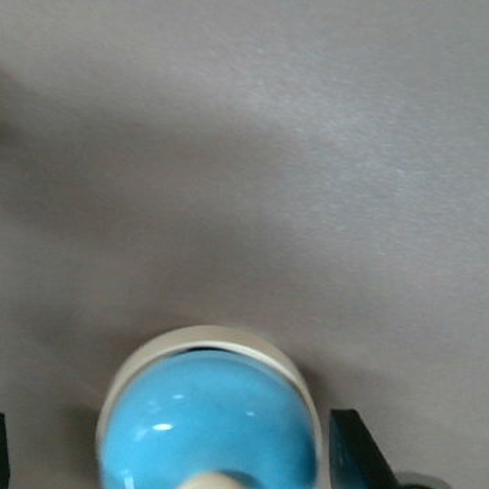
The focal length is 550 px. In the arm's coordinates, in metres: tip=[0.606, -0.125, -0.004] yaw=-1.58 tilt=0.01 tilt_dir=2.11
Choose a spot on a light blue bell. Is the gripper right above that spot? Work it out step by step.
Light blue bell: at (208, 454)
Where the gripper would land: (167, 421)
Error right in the picture ≈ 0.012 m
Error up in the picture ≈ 0.009 m, ignoring height (the point only appears below the landing spot because of the viewpoint)
Picture right, in the arm's axes = (cos(yaw), sin(yaw)) = (cos(-1.58), sin(-1.58)) = (-0.009, -1.000)
Picture up, in the arm's axes = (-sin(yaw), cos(yaw)) = (1.000, -0.009)
Move = error right * picture right + error up * picture up = 0.012 * (-0.009, -1.000) + 0.009 * (1.000, -0.009) = (0.009, -0.012) m
Target = tip + move = (0.606, -0.125) + (0.009, -0.012) = (0.615, -0.137) m
Distance to move = sqrt(0.009^2 + (-0.012)^2) = 0.015 m
Lined up (within 0.02 m)? 0.015 < 0.02, so yes
